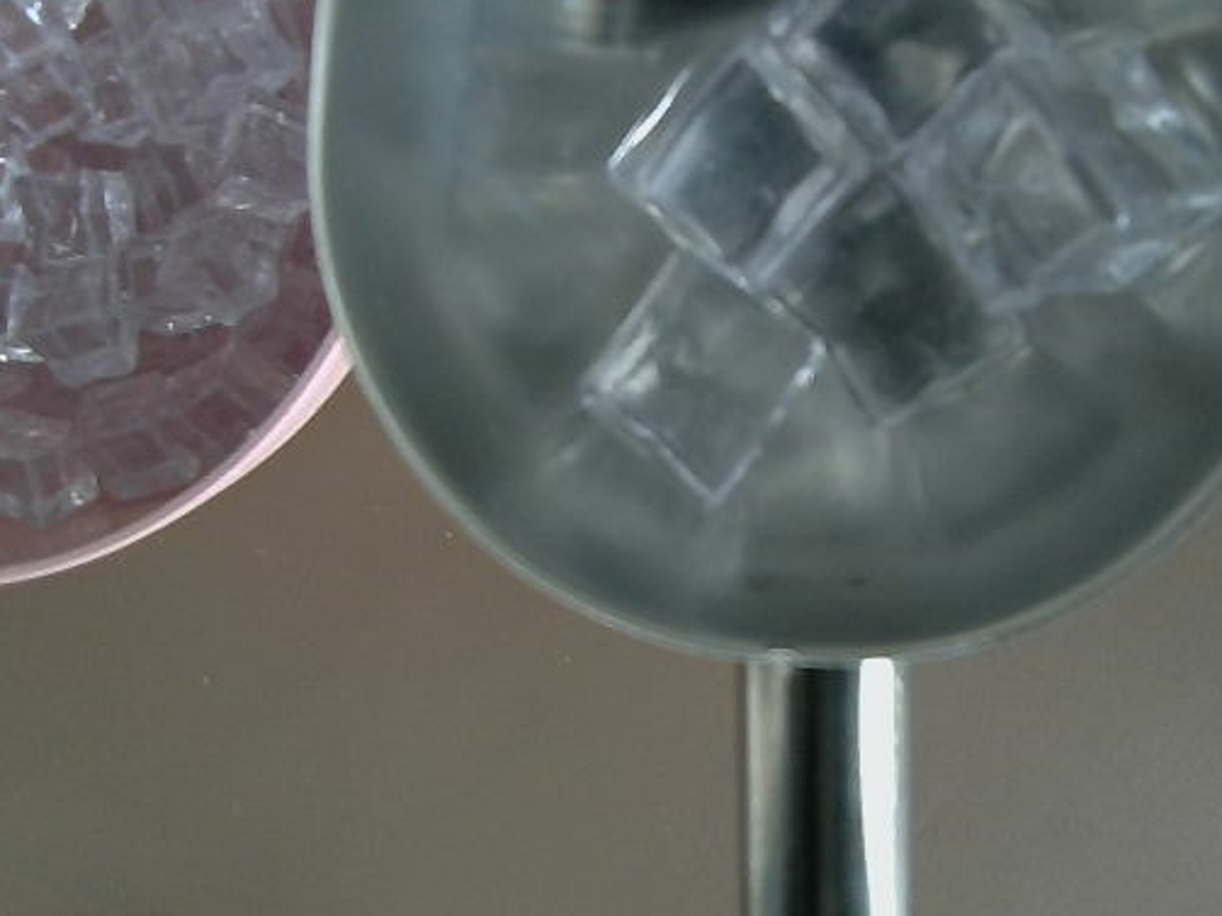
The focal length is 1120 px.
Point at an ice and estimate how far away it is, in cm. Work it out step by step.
Position in the image: (700, 372)
Opposite edges: (647, 451), (754, 300)
Span in the image = √((754 − 647)² + (451 − 300)²) = 185 px
True span ≈ 1.8 cm
Distance from the camera = focal length × true span ÷ span in the image = 1120 × 1.8 ÷ 185 = 10.9 cm
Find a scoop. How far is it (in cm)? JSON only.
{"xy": [511, 18], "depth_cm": 10.9}
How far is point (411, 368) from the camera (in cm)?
10.9
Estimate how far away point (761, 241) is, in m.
0.10
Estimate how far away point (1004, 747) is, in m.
0.32
